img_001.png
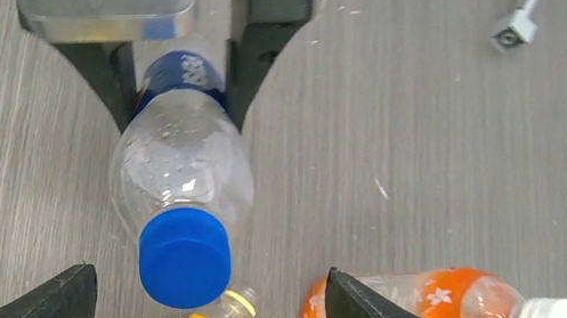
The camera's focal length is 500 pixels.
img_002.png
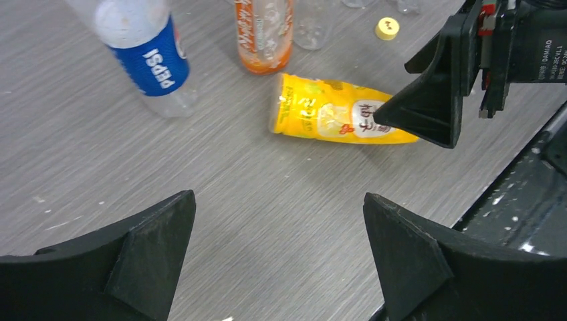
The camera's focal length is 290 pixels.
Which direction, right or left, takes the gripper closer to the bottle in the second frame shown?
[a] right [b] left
[b] left
